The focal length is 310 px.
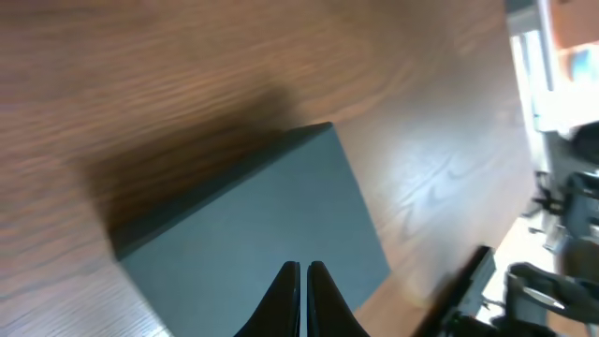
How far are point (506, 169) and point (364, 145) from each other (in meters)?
0.489

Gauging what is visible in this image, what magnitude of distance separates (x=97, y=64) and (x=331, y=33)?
0.886 feet

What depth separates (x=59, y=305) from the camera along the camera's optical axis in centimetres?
23.4

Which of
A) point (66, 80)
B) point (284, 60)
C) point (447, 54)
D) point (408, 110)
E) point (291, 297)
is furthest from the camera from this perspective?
point (447, 54)

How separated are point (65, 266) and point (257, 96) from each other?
22.9 centimetres

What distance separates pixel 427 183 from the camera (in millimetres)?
524

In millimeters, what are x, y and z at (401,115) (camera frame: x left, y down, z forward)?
(-157, -84, 479)

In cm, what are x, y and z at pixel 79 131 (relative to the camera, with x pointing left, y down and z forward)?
(17.8, -3.0, 24.1)

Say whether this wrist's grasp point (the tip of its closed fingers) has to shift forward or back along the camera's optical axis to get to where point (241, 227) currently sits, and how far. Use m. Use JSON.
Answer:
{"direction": "forward", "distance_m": 0.137}

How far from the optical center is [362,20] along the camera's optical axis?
42.9cm

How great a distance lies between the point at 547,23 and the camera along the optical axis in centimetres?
86.9

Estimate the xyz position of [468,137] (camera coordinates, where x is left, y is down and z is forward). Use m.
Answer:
(-0.334, -0.064, 0.606)

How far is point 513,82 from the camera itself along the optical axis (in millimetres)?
738

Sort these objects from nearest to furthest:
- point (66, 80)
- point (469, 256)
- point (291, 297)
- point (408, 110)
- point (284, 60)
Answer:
point (291, 297)
point (66, 80)
point (284, 60)
point (408, 110)
point (469, 256)

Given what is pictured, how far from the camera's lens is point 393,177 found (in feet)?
1.540

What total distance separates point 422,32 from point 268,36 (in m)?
0.310

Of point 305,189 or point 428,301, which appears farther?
point 428,301

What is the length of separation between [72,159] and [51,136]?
2.2 centimetres

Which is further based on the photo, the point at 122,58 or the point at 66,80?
the point at 122,58

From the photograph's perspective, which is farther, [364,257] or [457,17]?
[457,17]

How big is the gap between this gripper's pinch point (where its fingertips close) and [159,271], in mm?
143

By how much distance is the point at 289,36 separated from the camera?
1.172ft

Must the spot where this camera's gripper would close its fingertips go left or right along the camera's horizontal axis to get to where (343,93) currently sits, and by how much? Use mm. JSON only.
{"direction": "right", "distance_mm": 58}

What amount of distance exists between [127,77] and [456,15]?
58.9 centimetres

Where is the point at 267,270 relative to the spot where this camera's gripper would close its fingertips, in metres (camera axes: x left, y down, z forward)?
(0.027, 0.048, 0.150)

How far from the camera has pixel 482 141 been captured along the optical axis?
64.1cm

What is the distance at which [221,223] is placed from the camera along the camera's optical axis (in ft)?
0.732
